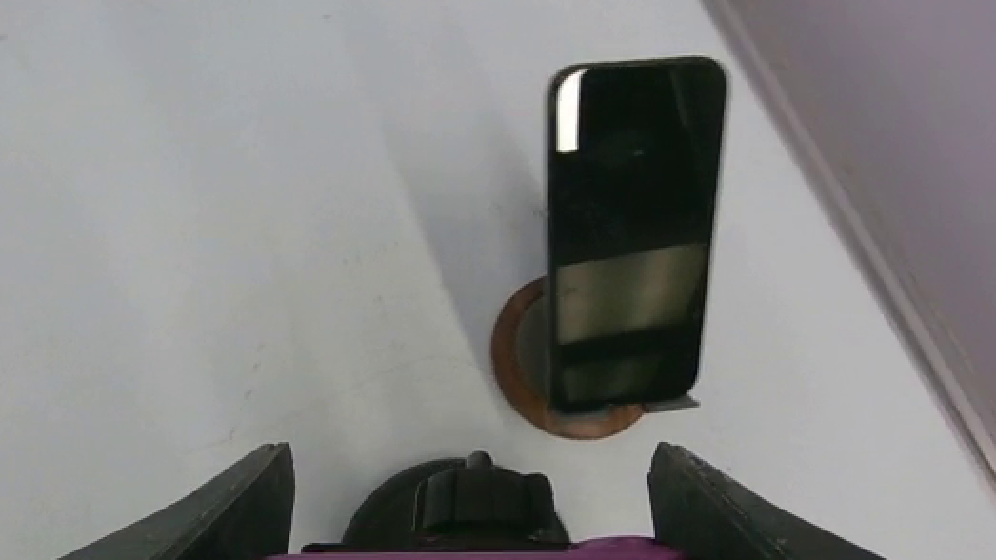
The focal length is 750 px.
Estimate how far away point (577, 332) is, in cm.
31.8
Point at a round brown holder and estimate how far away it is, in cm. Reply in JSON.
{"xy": [520, 328], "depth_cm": 39.2}
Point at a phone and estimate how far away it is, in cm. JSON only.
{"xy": [635, 126], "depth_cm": 28.2}
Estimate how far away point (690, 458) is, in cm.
13.7
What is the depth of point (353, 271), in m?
0.402
